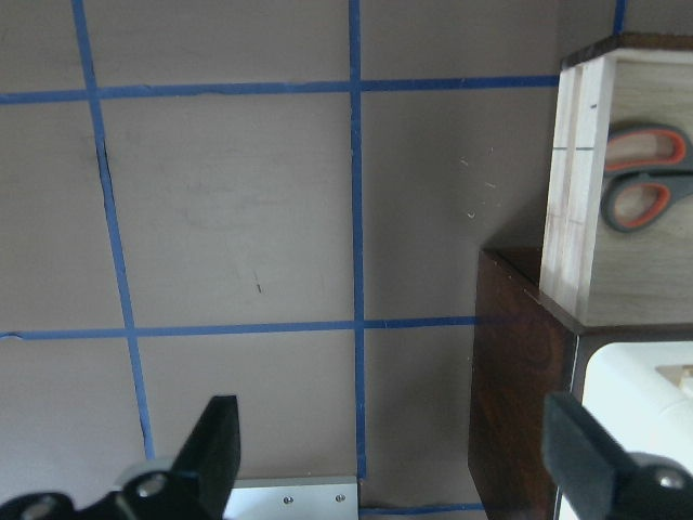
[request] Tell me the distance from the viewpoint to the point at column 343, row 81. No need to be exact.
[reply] approx. 469 mm
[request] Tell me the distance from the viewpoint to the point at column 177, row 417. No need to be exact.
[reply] approx. 552 mm
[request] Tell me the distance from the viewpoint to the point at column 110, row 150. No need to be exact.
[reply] approx. 480 mm
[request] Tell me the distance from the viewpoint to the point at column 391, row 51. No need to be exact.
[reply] approx. 463 mm
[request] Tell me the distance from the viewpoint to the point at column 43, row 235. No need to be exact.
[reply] approx. 499 mm
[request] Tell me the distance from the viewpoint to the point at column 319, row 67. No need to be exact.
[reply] approx. 466 mm
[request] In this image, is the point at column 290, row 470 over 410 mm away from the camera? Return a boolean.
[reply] true
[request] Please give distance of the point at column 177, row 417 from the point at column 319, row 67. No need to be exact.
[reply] approx. 398 mm
